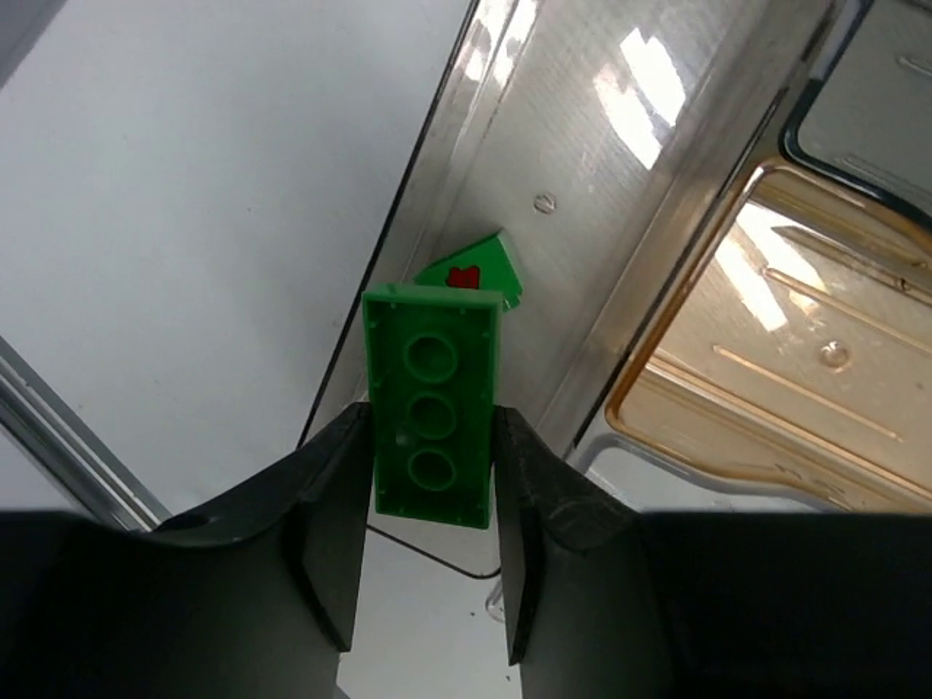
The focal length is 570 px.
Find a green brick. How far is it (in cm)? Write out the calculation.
Location: (431, 335)
Endpoints: (371, 402), (493, 409)
Size in the image = √((493 - 371)² + (409 - 402)²) = 122 px
Physical size ≈ 3.0 cm
Depth = focal length × physical size / size in the image = 570 × 3.0 / 122 = 14.0 cm
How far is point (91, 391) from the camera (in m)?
0.263
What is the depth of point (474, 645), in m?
0.273
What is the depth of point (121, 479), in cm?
27.7
